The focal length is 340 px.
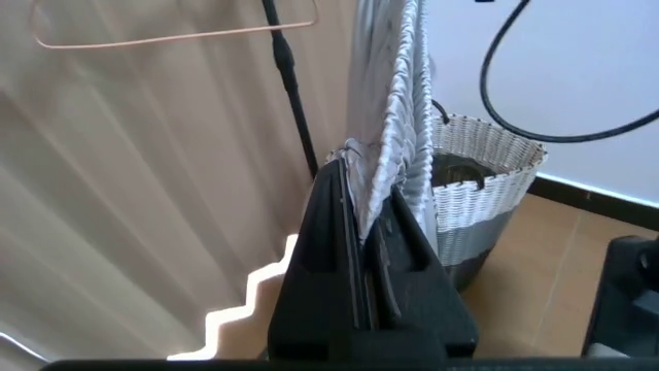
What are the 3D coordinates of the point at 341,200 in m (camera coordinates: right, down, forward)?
(0.005, 0.006, 0.107)

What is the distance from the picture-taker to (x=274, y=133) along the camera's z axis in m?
1.003

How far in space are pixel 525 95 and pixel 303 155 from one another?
2.608 feet

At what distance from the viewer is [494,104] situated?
1264 millimetres

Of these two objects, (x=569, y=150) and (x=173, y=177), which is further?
(x=569, y=150)

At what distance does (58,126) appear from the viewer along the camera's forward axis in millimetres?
629

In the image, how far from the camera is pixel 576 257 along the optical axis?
1.108 m

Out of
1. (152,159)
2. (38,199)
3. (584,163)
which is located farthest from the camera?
(584,163)

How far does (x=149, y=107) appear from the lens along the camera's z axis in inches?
29.01

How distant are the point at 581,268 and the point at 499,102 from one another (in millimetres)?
616

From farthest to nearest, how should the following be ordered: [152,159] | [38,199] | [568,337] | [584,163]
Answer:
[584,163], [568,337], [152,159], [38,199]

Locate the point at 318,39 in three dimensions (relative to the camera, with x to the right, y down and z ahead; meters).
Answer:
(-0.016, -0.419, 1.029)

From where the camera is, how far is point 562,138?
1185 mm

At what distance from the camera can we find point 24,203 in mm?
607

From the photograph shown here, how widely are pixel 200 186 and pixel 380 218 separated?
2.796 ft

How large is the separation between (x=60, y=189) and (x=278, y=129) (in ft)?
1.765

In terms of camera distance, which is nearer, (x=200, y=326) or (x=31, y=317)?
(x=31, y=317)

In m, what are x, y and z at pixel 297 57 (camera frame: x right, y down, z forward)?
(-0.077, -0.353, 0.990)

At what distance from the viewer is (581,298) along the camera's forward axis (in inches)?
39.78

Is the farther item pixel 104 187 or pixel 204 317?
pixel 204 317

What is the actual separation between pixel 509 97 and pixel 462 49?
236 millimetres

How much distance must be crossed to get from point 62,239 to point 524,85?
1365mm

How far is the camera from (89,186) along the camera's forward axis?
695mm
